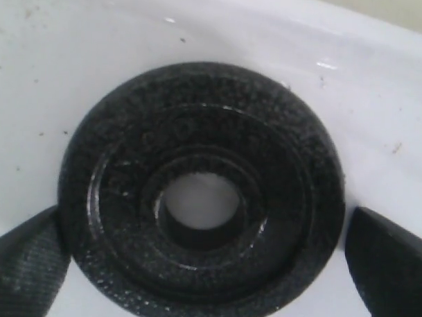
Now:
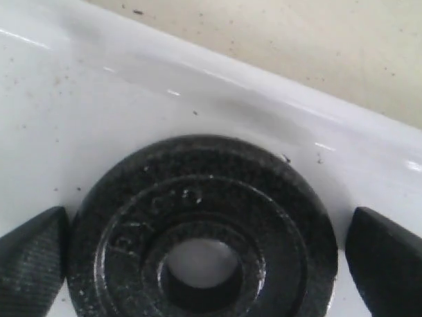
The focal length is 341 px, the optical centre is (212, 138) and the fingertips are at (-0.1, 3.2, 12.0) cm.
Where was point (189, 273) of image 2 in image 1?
[189, 214]
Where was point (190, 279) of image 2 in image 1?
[191, 221]
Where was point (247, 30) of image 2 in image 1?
out of view
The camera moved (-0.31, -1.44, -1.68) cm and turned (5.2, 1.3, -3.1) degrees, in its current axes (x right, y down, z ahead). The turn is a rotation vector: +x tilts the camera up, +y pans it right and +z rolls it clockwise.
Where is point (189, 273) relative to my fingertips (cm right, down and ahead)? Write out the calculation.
Same point in image 1: (189, 214)
Lens distortion: small
With the camera's turn undone = (189, 214) rotated by (-5.2, -1.3, 3.1) degrees = (176, 246)
Parallax in y = 246 - 273 = -27 px
Pixels from centre = 246 - 138 = 108 px
Depth = (focal length * move down - pixels from centre * move ahead) / parallax = (341 * (-1.44) - 108 * (-1.68)) / (-27) = (-491.04 - (-181.44)) / (-27) = -309.6 / (-27) = 11.5 cm
Right of the camera = (x - centre x) * depth / focal length = (189 - 212) * 11.5 / 341 = -0.8 cm
Down from the camera = (y - centre y) * depth / focal length = (273 - 138) * 11.5 / 341 = 4.6 cm
From the fingertips = (right, down, depth) - fingertips = (-0.8, 4.6, 11.5) - (-0.1, 3.2, 12.0) = (-0.7, 1.4, -0.5) cm
If I closed now, would that point be between the fingertips? maybe
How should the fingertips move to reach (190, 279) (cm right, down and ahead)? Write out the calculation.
Same point in image 1: (191, 221)
Lens distortion: small
With the camera's turn undone = (191, 221) rotated by (-5.2, -1.3, 3.1) degrees = (177, 253)
Parallax in y = 253 - 279 = -26 px
Pixels from centre = 253 - 138 = 115 px
Depth = (focal length * move down - pixels from centre * move ahead) / parallax = (341 * (-1.44) - 115 * (-1.68)) / (-26) = (-491.04 - (-193.2)) / (-26) = -297.84 / (-26) = 11.5 cm
Right of the camera = (x - centre x) * depth / focal length = (190 - 212) * 11.5 / 341 = -0.7 cm
Down from the camera = (y - centre y) * depth / focal length = (279 - 138) * 11.5 / 341 = 4.8 cm
From the fingertips = (right, down, depth) - fingertips = (-0.7, 4.8, 11.5) - (-0.1, 3.2, 12.0) = (-0.6, 1.6, -0.5) cm
If I closed now, would that point be between the fingertips? maybe
